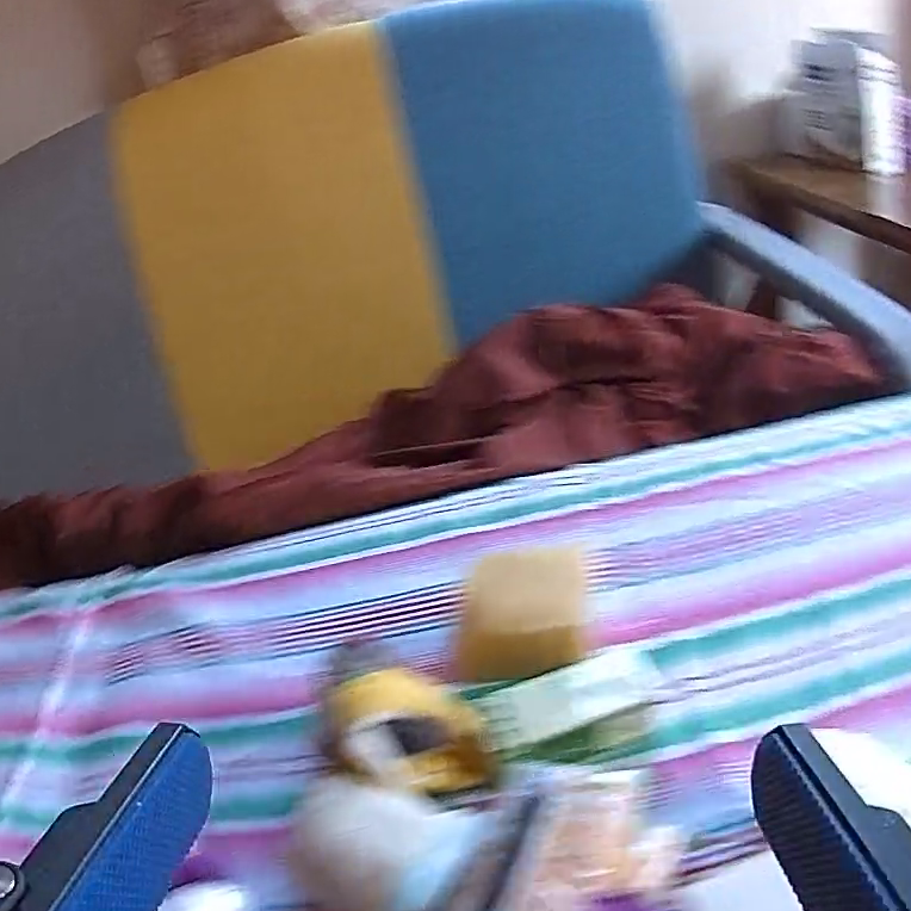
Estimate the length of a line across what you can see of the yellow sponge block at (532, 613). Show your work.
True span ≈ 5.9 cm
Edges: (458, 618), (588, 610)
Apparent span = √((588 - 458)² + (618 - 610)²) = 130 px
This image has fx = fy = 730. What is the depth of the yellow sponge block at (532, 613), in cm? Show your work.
Distance from the camera = focal length × true span / apparent span = 730 × 5.9 / 130 = 33.1 cm
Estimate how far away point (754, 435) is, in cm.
46.2
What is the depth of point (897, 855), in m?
0.073
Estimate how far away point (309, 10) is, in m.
0.819
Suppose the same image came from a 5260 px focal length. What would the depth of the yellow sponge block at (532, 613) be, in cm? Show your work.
Distance from the camera = focal length × true span / apparent span = 5260 × 5.9 / 130 = 238.7 cm
